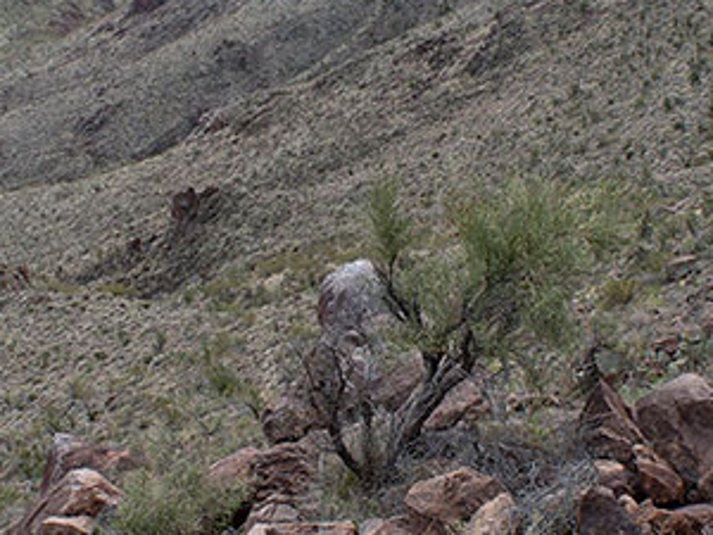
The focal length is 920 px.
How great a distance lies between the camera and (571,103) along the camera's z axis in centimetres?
1959

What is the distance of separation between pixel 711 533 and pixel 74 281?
20.0 m

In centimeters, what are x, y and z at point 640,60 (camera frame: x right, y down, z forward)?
(599, -437, 1958)

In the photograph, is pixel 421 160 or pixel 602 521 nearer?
pixel 602 521

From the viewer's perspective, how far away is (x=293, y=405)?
9649 millimetres

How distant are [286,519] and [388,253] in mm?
2754

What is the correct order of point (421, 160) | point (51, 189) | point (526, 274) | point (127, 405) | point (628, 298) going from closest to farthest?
point (526, 274) → point (628, 298) → point (127, 405) → point (421, 160) → point (51, 189)

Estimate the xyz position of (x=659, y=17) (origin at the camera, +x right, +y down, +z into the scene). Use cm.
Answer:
(687, -567, 2105)

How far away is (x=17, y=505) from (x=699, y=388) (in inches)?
324

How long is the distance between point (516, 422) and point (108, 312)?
36.0ft

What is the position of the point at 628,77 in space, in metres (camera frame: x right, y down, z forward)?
(5.62, -3.95, 19.20)

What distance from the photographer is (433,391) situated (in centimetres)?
785

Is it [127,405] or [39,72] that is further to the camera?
[39,72]

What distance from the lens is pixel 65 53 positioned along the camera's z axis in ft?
159

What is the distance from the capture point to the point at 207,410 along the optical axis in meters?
12.0

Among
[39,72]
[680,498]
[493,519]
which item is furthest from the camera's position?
[39,72]

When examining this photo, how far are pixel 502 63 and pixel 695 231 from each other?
13.3 meters

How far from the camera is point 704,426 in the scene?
5.96 m

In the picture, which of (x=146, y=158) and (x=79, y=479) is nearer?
(x=79, y=479)

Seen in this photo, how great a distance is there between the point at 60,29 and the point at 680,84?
159 feet

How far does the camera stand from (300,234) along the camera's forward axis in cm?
1929

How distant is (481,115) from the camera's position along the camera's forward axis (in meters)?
21.4

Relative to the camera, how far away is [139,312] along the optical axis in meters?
16.9
